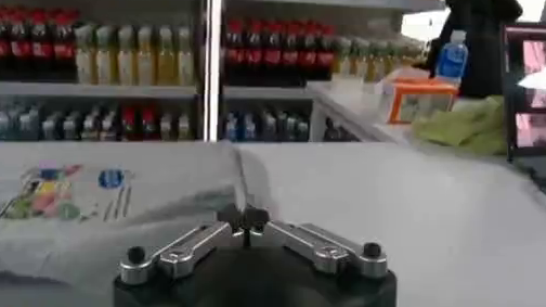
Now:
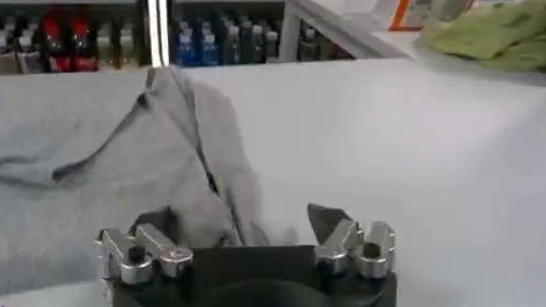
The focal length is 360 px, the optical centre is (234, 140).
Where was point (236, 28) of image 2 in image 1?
[273, 119]
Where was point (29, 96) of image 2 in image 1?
[142, 155]
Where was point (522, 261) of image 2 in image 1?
[429, 250]
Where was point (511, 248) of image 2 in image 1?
[425, 245]
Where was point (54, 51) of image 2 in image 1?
[127, 132]
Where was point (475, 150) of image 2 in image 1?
[423, 198]
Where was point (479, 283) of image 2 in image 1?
[398, 256]
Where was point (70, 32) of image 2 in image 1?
[140, 118]
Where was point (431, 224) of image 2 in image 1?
[379, 231]
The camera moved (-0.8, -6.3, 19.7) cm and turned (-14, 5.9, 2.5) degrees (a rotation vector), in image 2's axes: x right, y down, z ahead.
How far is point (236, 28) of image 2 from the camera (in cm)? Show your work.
In image 1: (273, 119)
Lens distortion: small
Without the rotation = (273, 119) rotated by (14, -5.9, -2.5) degrees = (234, 27)
Parallax in x = 234 - 236 = -2 px, too small to triangulate
Depth: about 119.1 cm
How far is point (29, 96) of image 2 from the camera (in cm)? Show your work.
In image 1: (142, 155)
Lens distortion: small
Without the rotation = (142, 155) rotated by (14, -5.9, -2.5) degrees = (98, 70)
Parallax in x = 98 - 29 = 69 px
Pixels from centre = 98 - 234 = -136 px
Depth = (focal length * move right - pixels from centre * move ahead) / parallax = (360 * (-0.8) - (-136) * 19.7) / 69 = (-288 - (-2679.2)) / 69 = 2391.2 / 69 = 34.7 cm
